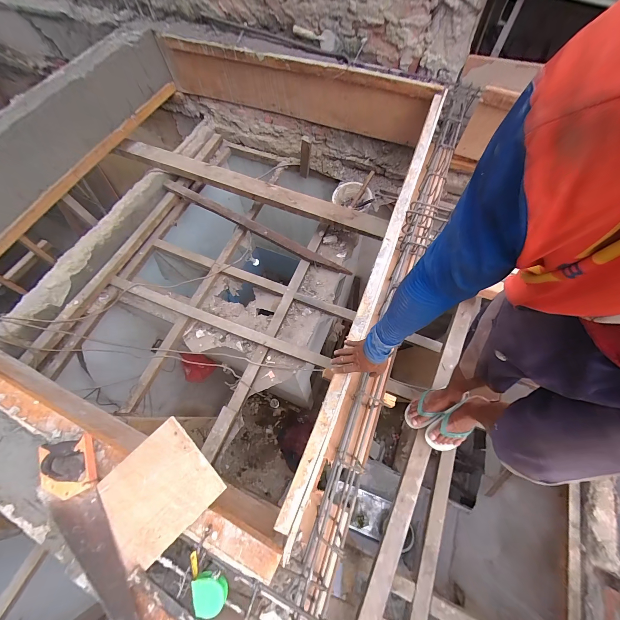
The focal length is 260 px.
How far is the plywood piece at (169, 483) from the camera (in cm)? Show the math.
Opposite edges: (113, 536), (202, 453)
True size ≈ 27.6 cm
Apparent size = sqrt((202 - 113)^2 + (536 - 453)^2) = 122 px
Distance = focal length * true size / apparent size = 260 * 27.6 / 122 = 58.8 cm
